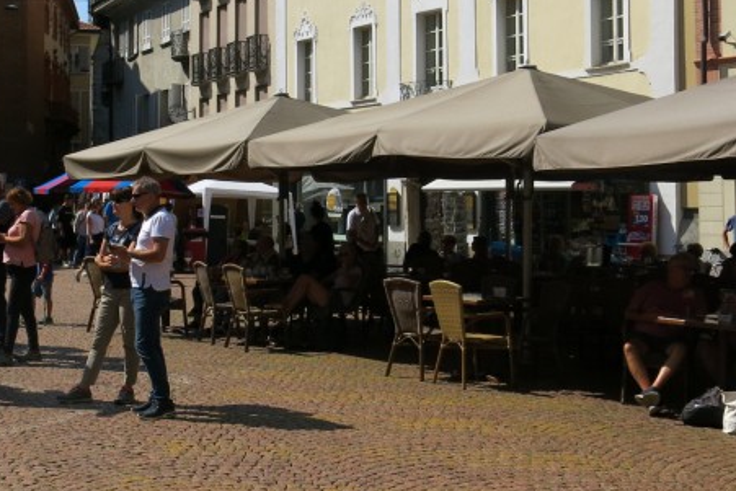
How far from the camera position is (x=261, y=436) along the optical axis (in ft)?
31.1

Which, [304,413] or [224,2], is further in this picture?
[224,2]

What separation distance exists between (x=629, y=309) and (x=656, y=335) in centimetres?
30

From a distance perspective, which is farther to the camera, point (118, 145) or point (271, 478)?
point (118, 145)

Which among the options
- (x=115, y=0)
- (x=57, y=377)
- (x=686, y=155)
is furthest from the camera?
(x=115, y=0)

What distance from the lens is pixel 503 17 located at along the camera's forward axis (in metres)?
26.1

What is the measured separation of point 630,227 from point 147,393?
1340 cm

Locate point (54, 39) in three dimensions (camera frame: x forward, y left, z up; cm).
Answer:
(7750, 1763, 1156)

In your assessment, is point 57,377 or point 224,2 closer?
point 57,377

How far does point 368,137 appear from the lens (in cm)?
1340

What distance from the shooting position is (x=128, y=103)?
54075 mm

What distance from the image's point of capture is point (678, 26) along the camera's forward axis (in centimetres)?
2206

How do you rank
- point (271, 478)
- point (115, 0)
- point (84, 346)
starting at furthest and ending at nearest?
point (115, 0) → point (84, 346) → point (271, 478)

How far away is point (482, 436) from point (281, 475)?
80.0 inches

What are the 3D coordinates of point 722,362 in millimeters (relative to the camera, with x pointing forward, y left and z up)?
(10951, -2679, -884)

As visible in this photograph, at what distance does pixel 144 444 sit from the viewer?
9.05 meters

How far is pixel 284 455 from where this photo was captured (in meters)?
8.76

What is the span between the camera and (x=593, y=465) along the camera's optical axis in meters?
8.70

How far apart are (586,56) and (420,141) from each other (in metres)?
11.7

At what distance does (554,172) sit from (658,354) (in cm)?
178

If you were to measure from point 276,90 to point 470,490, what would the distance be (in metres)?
26.8

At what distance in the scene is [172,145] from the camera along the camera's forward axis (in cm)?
1598

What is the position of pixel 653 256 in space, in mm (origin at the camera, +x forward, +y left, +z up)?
(19565, -3891, -144)
